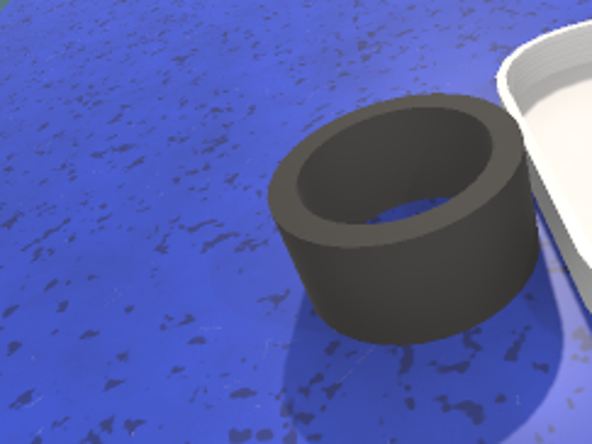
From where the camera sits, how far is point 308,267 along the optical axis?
245 millimetres

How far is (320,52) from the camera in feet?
1.59

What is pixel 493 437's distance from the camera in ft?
0.67

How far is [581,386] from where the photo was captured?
0.20m

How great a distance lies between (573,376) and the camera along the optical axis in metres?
0.21

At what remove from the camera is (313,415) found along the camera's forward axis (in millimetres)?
236

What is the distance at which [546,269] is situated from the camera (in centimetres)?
24.8

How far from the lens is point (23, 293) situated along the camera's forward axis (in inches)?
14.09

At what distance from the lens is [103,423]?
26.9cm
